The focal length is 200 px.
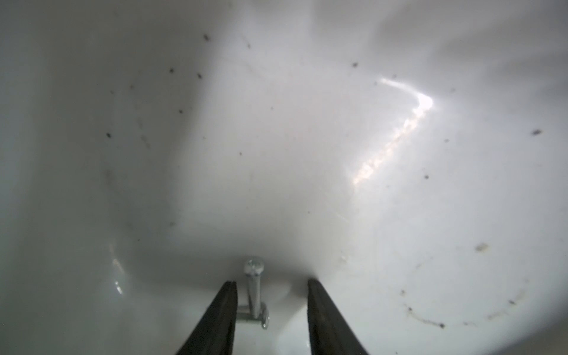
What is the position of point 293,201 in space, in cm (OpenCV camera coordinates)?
(0.7, 0.8, 7.5)

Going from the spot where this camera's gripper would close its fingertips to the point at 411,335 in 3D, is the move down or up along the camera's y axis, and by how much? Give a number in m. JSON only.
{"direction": "down", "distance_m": 0.021}

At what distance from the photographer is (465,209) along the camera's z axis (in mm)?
68

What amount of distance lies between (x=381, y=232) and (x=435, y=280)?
0.033m

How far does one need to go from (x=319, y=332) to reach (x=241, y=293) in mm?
40

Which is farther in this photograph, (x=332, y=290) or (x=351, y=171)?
(x=332, y=290)

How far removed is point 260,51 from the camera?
55 millimetres

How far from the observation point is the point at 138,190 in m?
0.081

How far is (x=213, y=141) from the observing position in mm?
68

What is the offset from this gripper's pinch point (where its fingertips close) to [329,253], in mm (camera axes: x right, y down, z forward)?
(22, -21, -12)

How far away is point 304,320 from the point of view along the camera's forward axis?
10.0 cm

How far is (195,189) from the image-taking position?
0.078 meters

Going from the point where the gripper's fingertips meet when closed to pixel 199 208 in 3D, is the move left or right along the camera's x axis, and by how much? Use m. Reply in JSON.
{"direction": "left", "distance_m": 0.031}

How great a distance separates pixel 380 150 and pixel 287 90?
1.34 inches

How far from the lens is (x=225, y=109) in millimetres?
63

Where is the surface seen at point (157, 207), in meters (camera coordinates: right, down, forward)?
(-0.050, 0.011, 0.084)

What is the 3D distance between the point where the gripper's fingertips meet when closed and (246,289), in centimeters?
1.4

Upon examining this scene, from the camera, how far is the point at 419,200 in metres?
0.069

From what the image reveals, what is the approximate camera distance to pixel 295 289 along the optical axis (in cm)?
9.3

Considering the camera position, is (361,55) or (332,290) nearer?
(361,55)

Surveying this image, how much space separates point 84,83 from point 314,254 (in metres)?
0.102

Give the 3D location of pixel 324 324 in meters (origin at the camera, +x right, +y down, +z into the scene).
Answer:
(0.017, 0.047, 0.067)

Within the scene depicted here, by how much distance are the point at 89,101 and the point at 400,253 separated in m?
0.126

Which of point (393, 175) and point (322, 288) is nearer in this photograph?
point (393, 175)

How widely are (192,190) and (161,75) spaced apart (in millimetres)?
38
